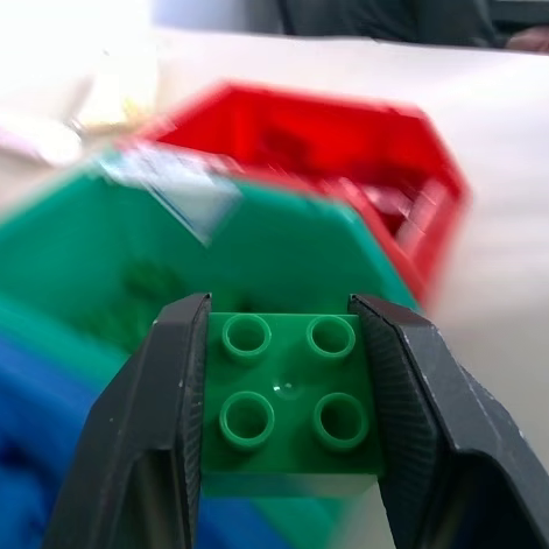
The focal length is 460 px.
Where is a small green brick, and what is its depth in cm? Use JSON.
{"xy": [289, 419], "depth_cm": 7.6}
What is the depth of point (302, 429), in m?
0.075
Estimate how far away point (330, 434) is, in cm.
7.6
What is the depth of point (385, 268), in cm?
19.8
